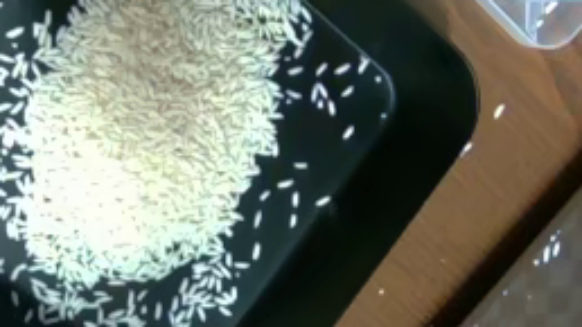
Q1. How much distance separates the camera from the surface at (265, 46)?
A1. 29 cm

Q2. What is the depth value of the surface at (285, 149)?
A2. 30 cm

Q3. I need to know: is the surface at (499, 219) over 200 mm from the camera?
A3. yes

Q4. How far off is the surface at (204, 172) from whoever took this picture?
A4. 29 cm

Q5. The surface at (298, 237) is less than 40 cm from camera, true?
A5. yes

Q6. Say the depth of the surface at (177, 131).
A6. 28 cm

